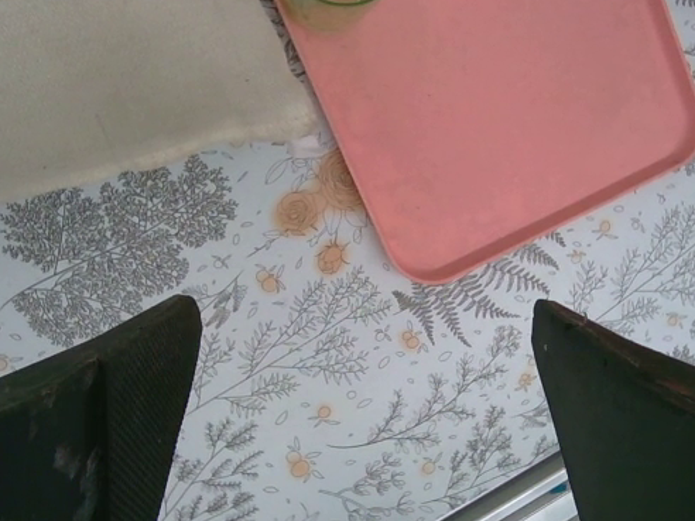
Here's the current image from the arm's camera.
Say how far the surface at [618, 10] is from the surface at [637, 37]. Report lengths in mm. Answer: roughly 25 mm
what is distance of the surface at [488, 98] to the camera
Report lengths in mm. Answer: 389 mm from the camera.
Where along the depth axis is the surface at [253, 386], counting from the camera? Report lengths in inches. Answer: 15.0 in or so.
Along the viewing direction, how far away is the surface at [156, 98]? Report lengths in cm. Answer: Depth: 26.2 cm.
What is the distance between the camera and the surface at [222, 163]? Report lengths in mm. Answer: I'd say 367 mm.
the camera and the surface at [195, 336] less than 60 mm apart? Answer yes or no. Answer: No
